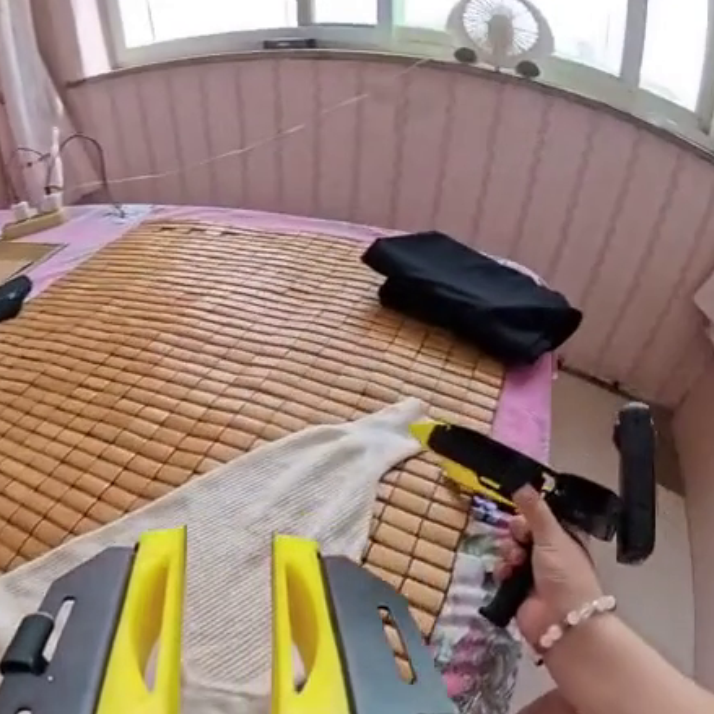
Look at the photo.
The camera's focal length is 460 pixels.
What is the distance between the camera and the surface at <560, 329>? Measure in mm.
775mm
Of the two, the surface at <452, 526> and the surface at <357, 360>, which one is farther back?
The surface at <357, 360>
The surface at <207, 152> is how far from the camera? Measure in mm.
1546mm
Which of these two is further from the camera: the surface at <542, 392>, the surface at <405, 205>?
The surface at <405, 205>
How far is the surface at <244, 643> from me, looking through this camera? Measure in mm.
319mm
